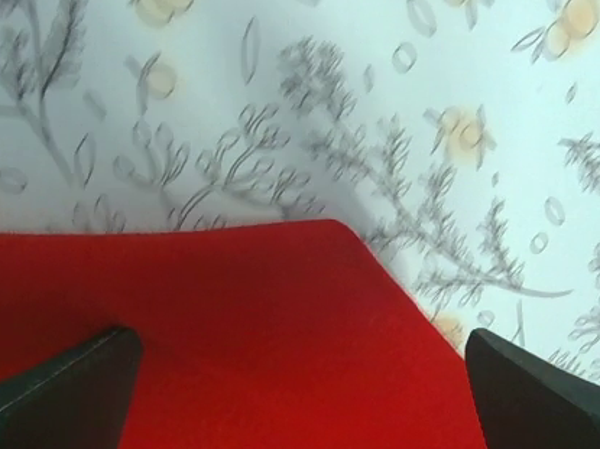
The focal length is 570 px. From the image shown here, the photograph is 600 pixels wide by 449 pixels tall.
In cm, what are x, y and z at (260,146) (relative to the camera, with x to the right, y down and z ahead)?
(-1.0, -2.0, 14.8)

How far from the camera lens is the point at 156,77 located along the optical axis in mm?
135

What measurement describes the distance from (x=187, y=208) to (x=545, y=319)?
0.132 metres

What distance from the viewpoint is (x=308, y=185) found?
15.5 cm

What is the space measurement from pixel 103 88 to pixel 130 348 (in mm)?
63

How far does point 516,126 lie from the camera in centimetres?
17.0

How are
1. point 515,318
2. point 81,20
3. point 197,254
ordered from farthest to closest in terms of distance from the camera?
point 515,318, point 197,254, point 81,20

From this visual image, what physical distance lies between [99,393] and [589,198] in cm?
16.1

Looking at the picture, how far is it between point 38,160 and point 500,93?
12.5 cm

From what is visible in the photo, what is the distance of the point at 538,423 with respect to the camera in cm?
10.0

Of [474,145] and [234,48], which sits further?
[474,145]

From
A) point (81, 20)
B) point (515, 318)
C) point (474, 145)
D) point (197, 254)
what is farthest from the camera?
point (515, 318)

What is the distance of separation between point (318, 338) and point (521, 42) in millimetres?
101

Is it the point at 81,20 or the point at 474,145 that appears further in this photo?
the point at 474,145

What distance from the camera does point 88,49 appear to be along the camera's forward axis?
12.9cm

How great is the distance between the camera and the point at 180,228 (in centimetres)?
14.7

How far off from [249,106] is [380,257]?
0.059 meters

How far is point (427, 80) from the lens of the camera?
157 mm

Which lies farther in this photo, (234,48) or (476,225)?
(476,225)

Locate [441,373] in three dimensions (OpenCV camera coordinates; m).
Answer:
(0.046, 0.048, 0.179)

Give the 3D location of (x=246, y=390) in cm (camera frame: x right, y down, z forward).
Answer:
(-1.5, 4.7, 15.7)

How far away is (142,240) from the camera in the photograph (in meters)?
0.144

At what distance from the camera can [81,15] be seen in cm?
12.7
